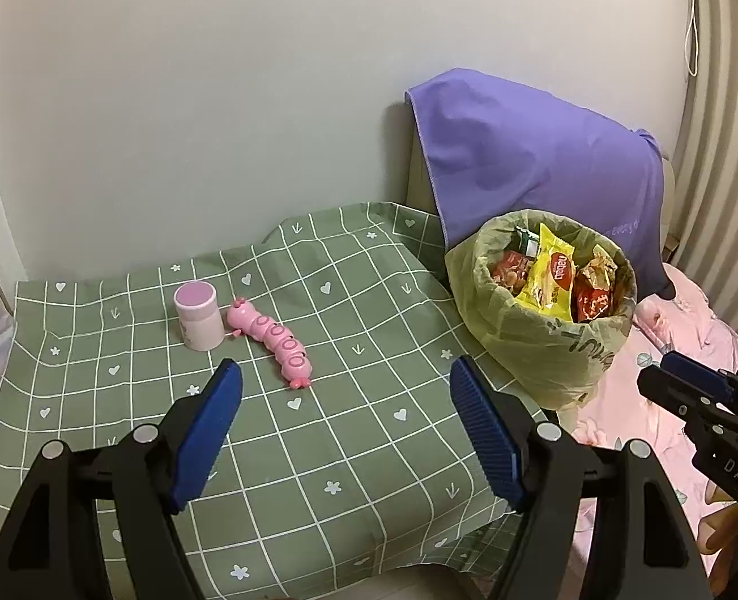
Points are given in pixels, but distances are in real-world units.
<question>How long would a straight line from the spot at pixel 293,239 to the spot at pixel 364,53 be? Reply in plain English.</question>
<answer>I get 11.0 inches.</answer>
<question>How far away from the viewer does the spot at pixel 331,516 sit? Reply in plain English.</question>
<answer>Its depth is about 9.8 inches.</answer>
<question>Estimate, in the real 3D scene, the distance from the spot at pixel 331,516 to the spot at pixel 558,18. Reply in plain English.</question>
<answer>Somewhere around 35.3 inches.</answer>
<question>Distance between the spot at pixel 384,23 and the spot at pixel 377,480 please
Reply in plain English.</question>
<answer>Estimated: 21.5 inches.</answer>
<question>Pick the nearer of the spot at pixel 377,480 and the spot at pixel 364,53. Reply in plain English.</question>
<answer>It's the spot at pixel 377,480.</answer>
